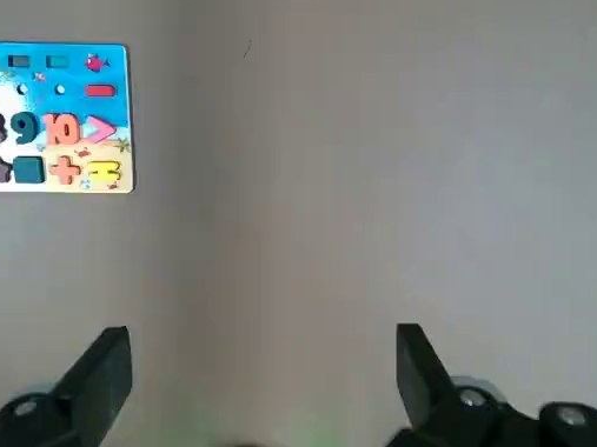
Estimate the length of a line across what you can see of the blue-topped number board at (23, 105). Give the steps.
True span ≈ 17.8 cm
Opposite edges: (22, 191), (25, 43)
Span in the image = √((25 − 22)² + (191 − 43)²) = 148 px
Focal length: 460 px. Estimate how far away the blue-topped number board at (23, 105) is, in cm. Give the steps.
Distance = focal length × true span / span in the image = 460 × 17.8 / 148 = 55.3 cm
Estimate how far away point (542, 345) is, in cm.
60.2
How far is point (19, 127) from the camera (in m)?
0.542
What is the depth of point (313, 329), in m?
0.599
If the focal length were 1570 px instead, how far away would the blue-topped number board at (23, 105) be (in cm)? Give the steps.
Distance = focal length × true span / span in the image = 1570 × 17.8 / 148 = 188.8 cm
